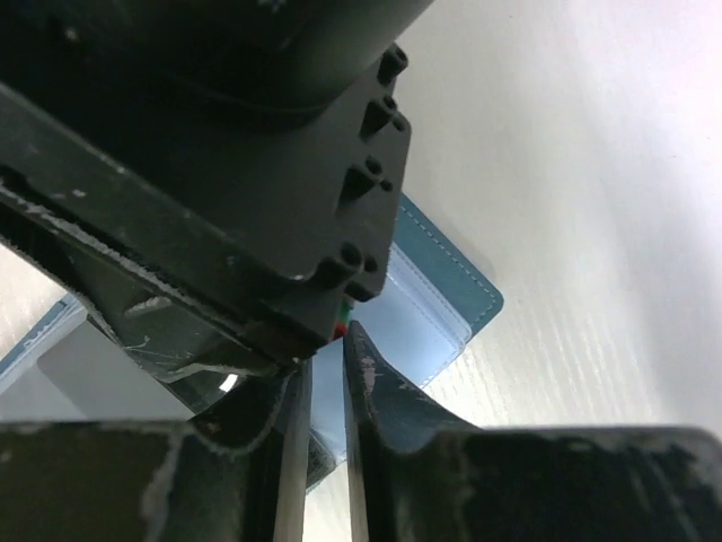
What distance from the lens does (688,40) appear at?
0.548ft

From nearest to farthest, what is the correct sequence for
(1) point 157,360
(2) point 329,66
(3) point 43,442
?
(3) point 43,442, (2) point 329,66, (1) point 157,360

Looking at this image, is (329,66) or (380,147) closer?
(329,66)

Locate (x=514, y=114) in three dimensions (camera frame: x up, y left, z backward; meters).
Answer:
(0.051, -0.050, -0.162)

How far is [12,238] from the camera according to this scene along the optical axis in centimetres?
8.5

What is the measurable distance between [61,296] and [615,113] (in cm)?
19.1

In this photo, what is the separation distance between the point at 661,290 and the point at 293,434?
0.149 meters

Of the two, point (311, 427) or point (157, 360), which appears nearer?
point (157, 360)

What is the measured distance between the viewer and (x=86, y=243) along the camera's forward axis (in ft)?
0.215

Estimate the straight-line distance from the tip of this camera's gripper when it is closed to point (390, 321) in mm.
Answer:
23

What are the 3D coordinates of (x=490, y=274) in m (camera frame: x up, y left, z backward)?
(-0.001, -0.043, -0.167)

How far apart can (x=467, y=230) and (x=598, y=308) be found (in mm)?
54

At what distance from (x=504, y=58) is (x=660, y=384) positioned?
0.412 ft

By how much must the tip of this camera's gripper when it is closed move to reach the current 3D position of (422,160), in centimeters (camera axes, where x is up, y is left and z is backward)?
(5.5, -3.1, -1.1)

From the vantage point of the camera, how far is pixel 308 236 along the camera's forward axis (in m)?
0.062

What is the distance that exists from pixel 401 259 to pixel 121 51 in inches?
4.63

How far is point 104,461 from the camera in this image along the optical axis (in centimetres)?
3.1

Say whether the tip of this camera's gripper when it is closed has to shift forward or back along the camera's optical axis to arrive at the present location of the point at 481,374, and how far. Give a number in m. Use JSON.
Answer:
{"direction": "forward", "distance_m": 0.021}

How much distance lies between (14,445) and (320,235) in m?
0.040

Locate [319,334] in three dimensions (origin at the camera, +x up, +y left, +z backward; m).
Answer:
(-0.009, 0.006, -0.067)

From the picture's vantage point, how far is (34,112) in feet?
0.138

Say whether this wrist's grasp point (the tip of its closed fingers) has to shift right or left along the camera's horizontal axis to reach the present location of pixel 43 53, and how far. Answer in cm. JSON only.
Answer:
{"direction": "left", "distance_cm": 1.9}

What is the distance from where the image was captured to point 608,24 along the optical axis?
6.43 inches

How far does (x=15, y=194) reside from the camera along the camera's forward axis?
0.058 meters

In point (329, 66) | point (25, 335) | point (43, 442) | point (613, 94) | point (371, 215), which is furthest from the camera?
point (613, 94)

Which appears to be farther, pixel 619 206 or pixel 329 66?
pixel 619 206

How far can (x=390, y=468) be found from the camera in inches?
1.66
